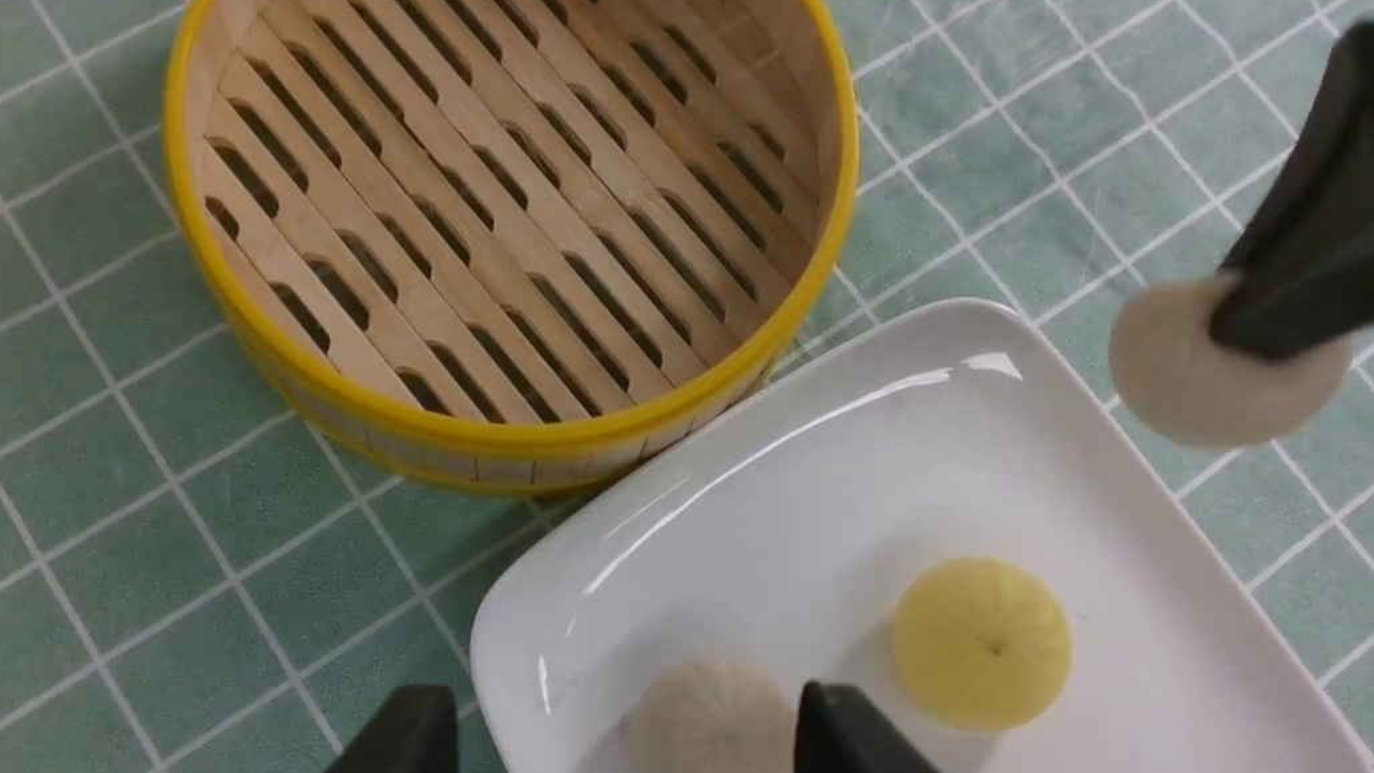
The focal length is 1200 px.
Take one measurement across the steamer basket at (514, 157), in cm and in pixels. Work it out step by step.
Actual size ≈ 20.7 cm
Edge pixels: (182, 227), (845, 227)
Apparent size = 845 - 182 = 663 px
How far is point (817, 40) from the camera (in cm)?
40.4
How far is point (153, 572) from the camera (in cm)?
40.4
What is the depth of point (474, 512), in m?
0.41
